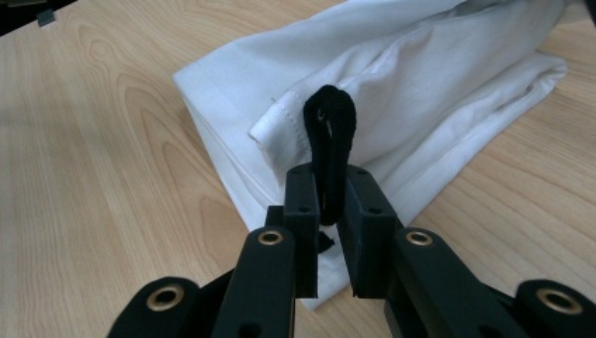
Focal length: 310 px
### Which has more distance from the camera: the white cloth seen at 422,69 or the spot at 127,27?
spot at 127,27

### the spot at 338,175 further than 0.2 m from cam
no

### Give me the difference in range between the spot at 72,72 and the spot at 391,234, the first being farther. (Unit: m) A rough figure will do. Just the number.
0.22

### How far from the camera would you say the spot at 172,173 is (m)? A rough figure will do. Just the number.
0.18

### Which is more close to camera, the spot at 252,24 or the spot at 371,264?
spot at 371,264

### What's the as-the-crow-flies distance from the spot at 252,24 to the white cloth seen at 422,69 (m)? A rough figure will do. Just the number.
0.20

